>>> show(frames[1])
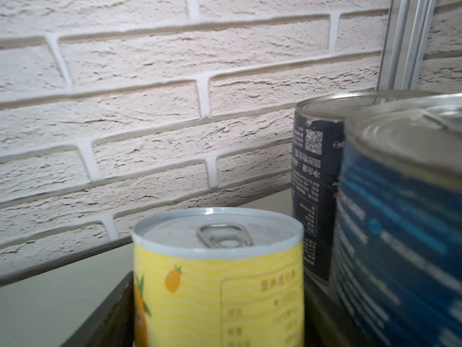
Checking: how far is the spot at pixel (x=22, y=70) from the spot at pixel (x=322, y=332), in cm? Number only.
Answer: 28.3
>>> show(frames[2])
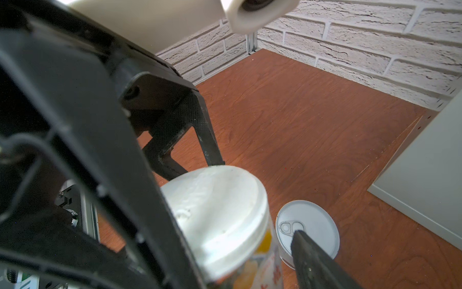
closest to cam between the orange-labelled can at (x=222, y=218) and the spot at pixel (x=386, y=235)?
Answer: orange-labelled can at (x=222, y=218)
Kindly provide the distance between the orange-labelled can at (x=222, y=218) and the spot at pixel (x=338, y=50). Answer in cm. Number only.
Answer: 61.2
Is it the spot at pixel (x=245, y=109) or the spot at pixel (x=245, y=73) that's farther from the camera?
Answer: spot at pixel (x=245, y=73)
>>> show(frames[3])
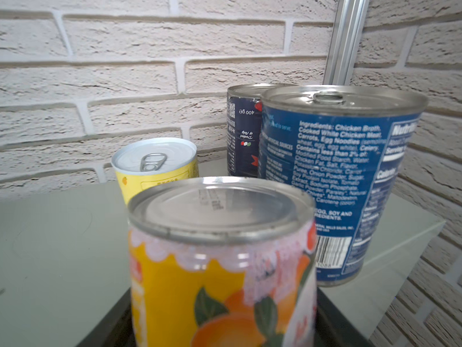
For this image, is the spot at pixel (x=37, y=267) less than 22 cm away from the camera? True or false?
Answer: true
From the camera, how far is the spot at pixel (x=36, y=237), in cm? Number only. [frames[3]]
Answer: 16.9
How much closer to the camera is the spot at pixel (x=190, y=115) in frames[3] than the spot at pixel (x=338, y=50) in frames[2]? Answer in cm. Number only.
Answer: 19.2
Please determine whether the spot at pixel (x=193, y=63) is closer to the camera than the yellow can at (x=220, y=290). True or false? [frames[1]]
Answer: false
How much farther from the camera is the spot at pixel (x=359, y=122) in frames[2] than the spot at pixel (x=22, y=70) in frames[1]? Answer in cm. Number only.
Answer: 24.0
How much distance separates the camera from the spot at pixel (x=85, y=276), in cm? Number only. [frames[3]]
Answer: 14.0
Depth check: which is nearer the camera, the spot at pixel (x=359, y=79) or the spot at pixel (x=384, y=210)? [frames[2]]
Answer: spot at pixel (x=384, y=210)
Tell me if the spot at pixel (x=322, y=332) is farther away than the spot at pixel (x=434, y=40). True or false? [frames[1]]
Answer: false
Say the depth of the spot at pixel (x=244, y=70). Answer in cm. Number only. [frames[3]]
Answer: 32.0
